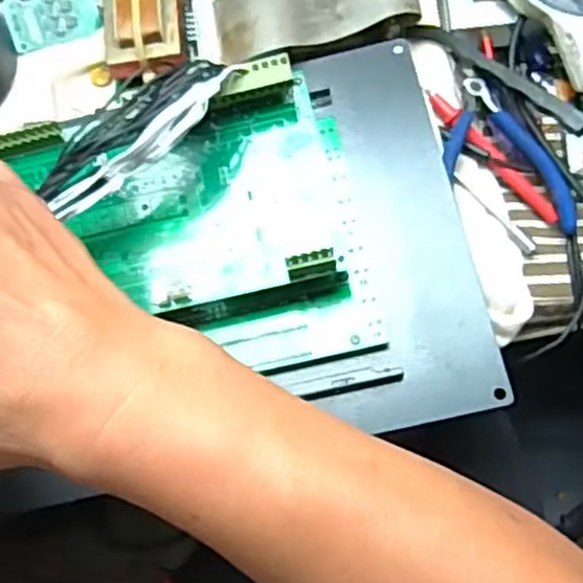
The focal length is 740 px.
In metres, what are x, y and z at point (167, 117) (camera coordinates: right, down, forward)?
(-0.061, -0.085, 0.365)

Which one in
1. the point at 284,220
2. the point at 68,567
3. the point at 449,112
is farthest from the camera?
the point at 68,567

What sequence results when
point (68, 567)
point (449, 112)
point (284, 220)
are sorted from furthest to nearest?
point (68, 567) → point (449, 112) → point (284, 220)

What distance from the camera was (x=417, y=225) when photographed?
41.5cm

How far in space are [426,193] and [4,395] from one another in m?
0.28

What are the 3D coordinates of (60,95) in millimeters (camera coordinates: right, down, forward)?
(-150, -126, 479)

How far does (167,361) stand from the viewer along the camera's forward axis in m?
0.23

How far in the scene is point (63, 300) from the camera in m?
0.23

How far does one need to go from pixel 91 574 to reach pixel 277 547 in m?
0.88

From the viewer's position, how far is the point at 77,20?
1.646 feet

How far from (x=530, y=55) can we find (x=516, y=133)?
0.07 meters

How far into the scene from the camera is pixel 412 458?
0.24 metres

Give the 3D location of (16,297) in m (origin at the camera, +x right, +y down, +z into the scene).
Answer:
(-0.082, 0.002, 0.219)

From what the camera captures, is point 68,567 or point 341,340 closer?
point 341,340

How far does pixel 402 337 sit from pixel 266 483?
7.65 inches

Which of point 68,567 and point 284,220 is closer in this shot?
point 284,220

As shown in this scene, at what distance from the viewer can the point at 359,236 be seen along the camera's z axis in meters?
0.41

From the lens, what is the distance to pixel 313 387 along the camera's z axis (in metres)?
0.39

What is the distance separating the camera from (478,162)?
17.88 inches

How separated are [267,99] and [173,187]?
0.07 m

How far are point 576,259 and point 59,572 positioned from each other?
0.84 m

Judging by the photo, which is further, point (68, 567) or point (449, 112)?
point (68, 567)

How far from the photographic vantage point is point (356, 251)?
404 millimetres
